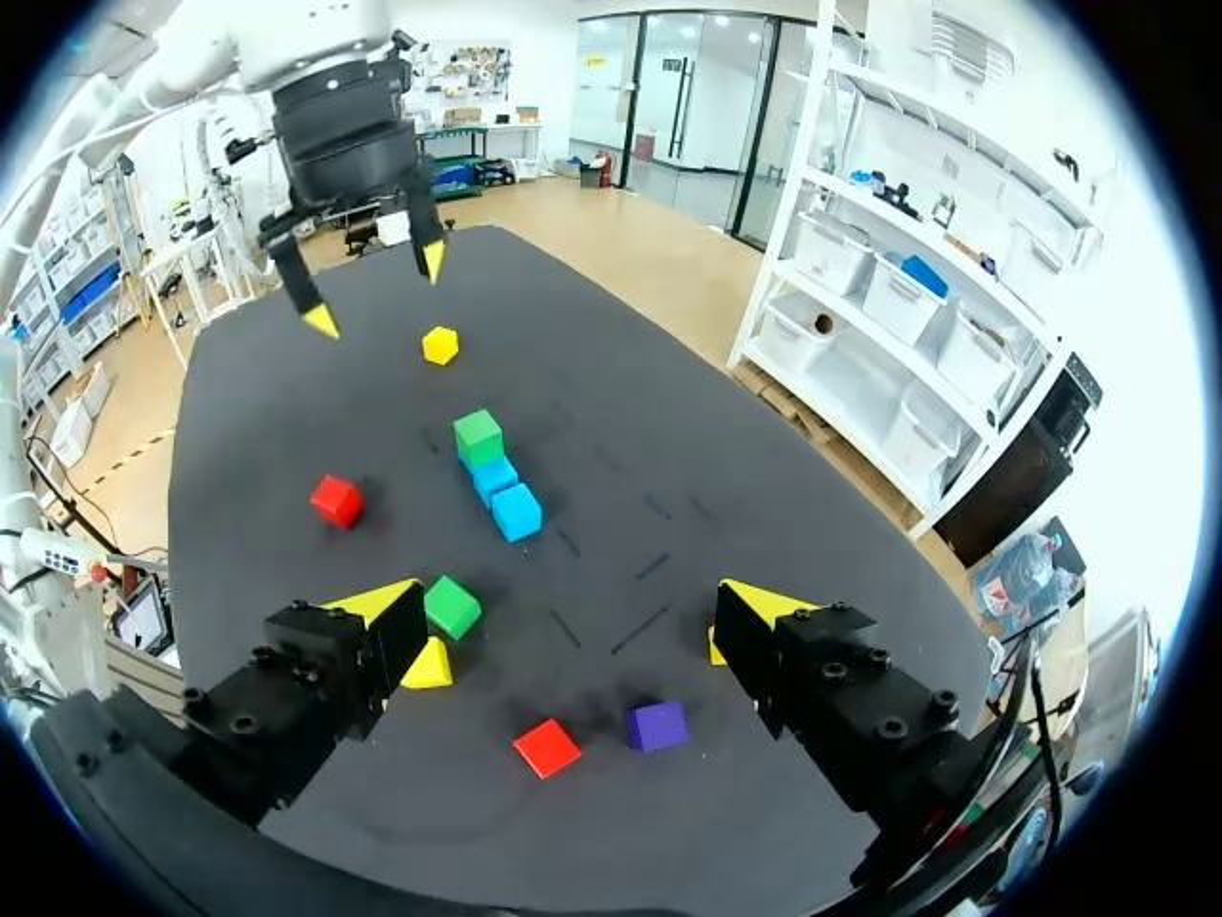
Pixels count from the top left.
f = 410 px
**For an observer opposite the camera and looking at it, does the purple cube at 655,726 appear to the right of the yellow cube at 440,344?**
no

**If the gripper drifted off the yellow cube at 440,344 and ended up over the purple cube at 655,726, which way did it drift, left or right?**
right

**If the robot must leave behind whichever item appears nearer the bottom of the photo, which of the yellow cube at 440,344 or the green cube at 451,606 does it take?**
the yellow cube

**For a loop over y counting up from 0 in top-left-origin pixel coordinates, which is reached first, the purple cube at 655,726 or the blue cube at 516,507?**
the blue cube

